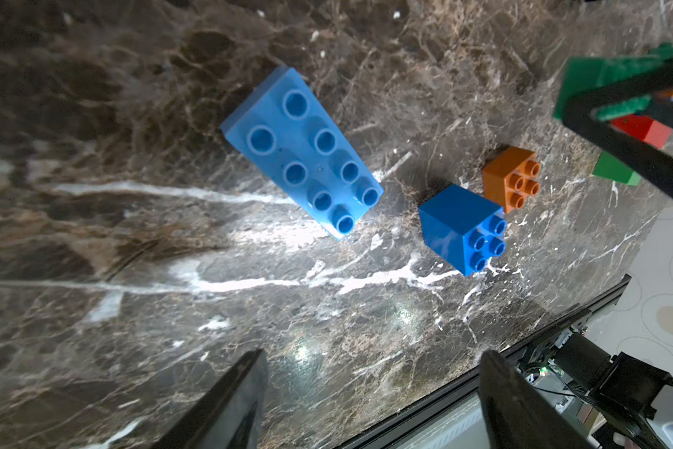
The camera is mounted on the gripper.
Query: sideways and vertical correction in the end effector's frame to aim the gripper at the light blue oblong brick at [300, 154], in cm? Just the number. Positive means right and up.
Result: [-3, 6]
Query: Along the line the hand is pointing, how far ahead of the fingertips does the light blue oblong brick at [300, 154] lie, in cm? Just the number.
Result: 4
